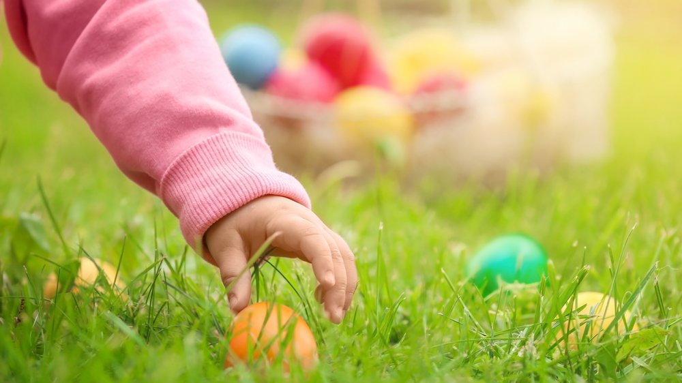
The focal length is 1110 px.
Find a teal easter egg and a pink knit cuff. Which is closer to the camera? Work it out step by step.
Teal easter egg: at (507, 262), depth ≈ 65.7 cm
Pink knit cuff: at (221, 182), depth ≈ 53.8 cm
Depths: 53.8 < 65.7
Closer: pink knit cuff
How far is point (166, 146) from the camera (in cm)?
55.6
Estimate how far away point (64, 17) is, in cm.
58.6
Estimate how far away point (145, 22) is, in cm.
57.8
